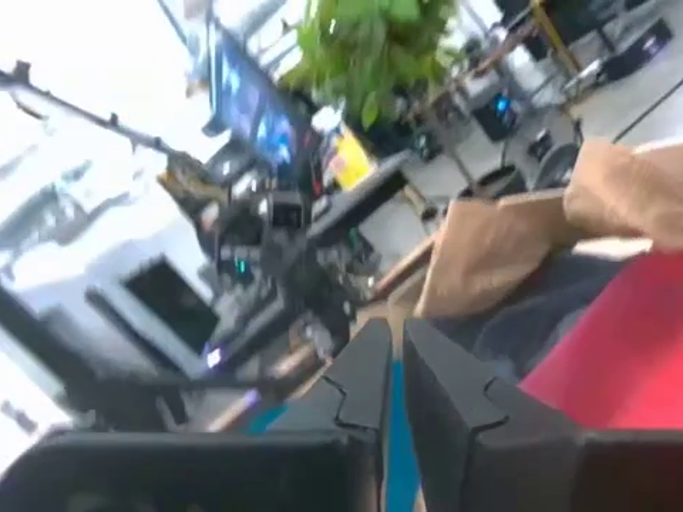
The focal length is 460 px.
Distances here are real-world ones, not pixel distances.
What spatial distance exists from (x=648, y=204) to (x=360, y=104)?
33.4 cm

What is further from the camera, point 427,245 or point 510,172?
point 427,245

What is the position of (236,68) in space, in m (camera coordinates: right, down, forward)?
(-0.269, -0.483, 1.193)

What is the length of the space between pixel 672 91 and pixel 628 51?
53.47 inches

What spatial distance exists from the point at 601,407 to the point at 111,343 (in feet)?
19.336

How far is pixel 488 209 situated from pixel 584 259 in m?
0.102

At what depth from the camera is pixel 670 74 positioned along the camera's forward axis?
328.7cm

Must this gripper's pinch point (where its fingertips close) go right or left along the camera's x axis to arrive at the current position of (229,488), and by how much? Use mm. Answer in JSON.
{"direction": "left", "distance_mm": 22}

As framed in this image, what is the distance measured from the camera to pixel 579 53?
4.809m

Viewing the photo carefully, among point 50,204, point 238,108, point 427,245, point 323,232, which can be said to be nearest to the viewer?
point 427,245

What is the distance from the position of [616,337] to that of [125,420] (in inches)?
28.41

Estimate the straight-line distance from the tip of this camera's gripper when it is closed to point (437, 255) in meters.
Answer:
0.276

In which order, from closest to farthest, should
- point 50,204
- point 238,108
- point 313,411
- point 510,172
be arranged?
point 313,411, point 510,172, point 238,108, point 50,204

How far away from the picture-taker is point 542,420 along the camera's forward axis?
0.197 ft

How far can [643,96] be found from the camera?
11.038 ft

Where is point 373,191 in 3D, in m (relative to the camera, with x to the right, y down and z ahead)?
(0.081, -0.162, 1.156)

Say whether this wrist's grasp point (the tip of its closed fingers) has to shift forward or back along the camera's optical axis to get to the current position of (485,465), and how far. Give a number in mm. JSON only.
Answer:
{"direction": "back", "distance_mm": 48}

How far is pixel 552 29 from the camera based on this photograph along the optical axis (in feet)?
15.608

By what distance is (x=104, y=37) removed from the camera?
3829mm

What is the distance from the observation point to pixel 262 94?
1190 millimetres

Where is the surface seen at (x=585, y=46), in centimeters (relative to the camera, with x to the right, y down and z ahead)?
(257.2, -221.0, 475.0)

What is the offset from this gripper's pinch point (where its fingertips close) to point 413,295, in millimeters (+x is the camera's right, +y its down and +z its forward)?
(75, 29, 457)

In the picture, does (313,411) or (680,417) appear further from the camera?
(680,417)

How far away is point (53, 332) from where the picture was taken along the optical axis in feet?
2.352

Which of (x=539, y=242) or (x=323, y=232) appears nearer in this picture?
(x=539, y=242)

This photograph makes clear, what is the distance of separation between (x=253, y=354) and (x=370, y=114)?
2.483 feet

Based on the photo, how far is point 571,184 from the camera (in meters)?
0.326
